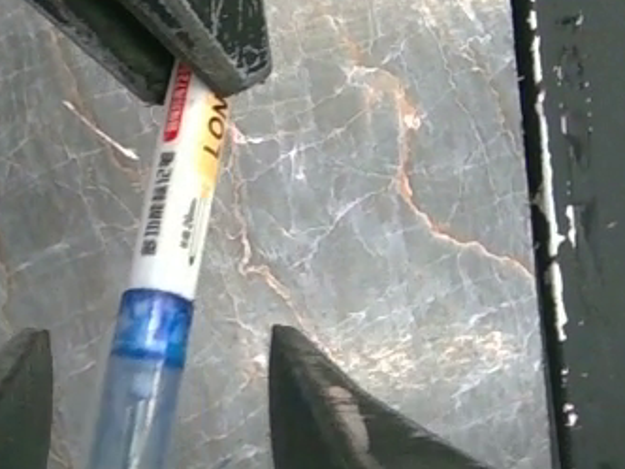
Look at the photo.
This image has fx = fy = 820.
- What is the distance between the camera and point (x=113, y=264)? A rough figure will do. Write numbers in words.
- twenty-nine centimetres
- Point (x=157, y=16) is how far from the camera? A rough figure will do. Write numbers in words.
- twelve centimetres
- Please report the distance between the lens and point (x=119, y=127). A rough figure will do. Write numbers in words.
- twenty-nine centimetres
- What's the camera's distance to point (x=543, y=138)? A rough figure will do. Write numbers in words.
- thirty-three centimetres
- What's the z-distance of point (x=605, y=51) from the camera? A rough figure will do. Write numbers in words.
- thirty-three centimetres
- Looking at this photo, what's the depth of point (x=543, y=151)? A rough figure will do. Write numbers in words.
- thirty-three centimetres
